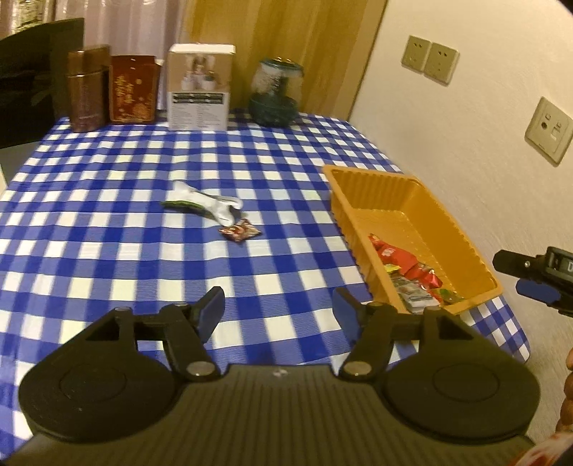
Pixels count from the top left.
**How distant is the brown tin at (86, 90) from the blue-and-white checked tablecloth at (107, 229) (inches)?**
14.6 in

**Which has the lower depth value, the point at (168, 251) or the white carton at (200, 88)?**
the point at (168, 251)

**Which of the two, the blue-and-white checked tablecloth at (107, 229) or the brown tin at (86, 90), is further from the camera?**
the brown tin

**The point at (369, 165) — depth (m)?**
0.592 m

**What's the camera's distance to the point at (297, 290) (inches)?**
11.9 in

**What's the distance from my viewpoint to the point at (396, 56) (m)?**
0.559 m

